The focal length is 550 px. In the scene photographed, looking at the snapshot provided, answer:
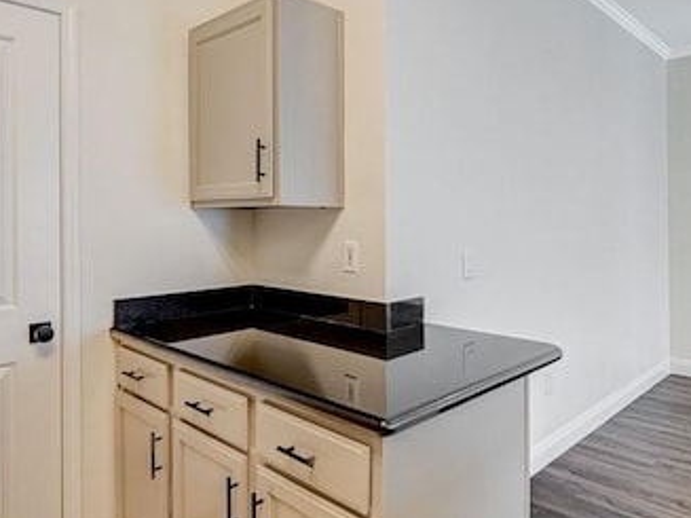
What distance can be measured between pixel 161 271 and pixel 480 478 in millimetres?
1493

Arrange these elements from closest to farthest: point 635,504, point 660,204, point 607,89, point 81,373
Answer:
point 81,373
point 635,504
point 607,89
point 660,204

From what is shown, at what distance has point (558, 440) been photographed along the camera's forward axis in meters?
3.00

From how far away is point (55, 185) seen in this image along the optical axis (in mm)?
2023

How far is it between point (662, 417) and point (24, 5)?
4051 mm

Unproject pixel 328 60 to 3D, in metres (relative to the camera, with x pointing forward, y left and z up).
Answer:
(2.02, 0.06, 0.76)

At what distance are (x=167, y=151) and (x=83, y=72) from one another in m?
0.42

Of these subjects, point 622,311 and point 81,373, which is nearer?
point 81,373

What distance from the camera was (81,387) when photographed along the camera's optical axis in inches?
84.1

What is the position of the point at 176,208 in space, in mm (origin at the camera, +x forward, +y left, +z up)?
(2333, 698, 224)

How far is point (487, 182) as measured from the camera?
243 centimetres

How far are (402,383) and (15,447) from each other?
57.1 inches

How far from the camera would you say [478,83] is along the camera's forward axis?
234cm

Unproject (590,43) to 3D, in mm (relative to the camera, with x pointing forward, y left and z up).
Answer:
(3180, -1525, 1340)

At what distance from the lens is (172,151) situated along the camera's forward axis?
7.55ft

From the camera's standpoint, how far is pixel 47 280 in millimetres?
2037

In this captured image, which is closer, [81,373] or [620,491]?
[81,373]

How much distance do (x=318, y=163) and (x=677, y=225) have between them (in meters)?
3.72

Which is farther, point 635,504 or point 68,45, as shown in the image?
point 635,504

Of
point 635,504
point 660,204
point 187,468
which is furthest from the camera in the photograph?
point 660,204

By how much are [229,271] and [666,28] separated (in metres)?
3.63

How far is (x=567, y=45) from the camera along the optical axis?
2.94m

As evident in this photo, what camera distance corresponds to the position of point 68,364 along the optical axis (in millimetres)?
2096
